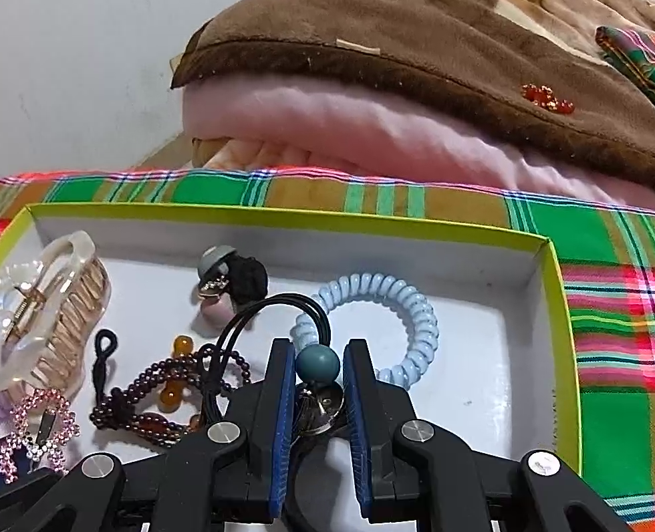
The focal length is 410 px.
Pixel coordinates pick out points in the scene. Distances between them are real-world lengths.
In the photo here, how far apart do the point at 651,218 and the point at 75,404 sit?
31.2cm

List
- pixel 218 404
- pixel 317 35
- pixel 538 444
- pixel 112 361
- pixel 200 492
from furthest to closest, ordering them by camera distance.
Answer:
1. pixel 317 35
2. pixel 112 361
3. pixel 218 404
4. pixel 538 444
5. pixel 200 492

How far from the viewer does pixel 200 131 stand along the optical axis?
1.358ft

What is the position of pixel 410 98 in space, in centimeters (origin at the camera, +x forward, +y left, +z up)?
(30.2, -6.7, 13.2)

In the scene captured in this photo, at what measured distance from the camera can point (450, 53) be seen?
33.1 cm

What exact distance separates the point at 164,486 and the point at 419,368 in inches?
4.00

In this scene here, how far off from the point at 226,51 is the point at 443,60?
8.04 inches

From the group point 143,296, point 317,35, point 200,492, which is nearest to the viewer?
point 200,492

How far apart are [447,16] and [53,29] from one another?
31.97 inches

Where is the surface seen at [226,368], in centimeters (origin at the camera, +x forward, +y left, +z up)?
(14.9, 3.8, -3.9)

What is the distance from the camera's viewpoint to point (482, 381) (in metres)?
0.142

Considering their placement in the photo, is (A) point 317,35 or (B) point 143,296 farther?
(A) point 317,35

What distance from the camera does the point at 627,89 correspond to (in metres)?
0.338

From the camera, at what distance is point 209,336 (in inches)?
6.59

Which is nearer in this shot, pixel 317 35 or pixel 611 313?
pixel 611 313

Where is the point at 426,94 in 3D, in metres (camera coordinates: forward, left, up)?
(0.295, -0.078, 0.133)

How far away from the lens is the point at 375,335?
15.9cm

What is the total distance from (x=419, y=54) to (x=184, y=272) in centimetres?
27.0

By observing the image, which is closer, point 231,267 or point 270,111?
point 231,267

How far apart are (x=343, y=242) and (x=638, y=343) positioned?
0.456 feet

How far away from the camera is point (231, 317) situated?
163mm

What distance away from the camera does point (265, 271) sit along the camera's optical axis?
166 mm

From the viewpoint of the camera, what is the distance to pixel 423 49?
325mm
